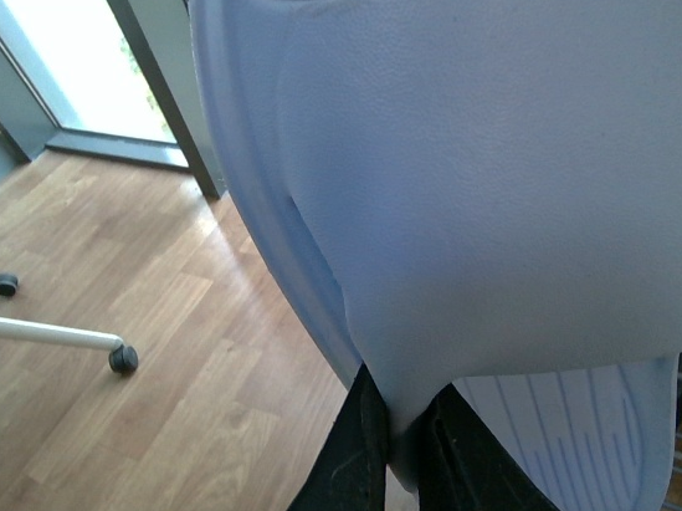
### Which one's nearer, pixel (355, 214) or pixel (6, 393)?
pixel (355, 214)

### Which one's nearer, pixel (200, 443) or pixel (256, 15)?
pixel (256, 15)

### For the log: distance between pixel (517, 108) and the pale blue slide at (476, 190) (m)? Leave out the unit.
0.013

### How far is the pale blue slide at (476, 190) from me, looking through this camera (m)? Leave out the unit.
0.071

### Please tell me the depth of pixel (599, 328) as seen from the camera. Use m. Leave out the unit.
0.076

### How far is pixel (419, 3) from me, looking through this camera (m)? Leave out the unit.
0.073

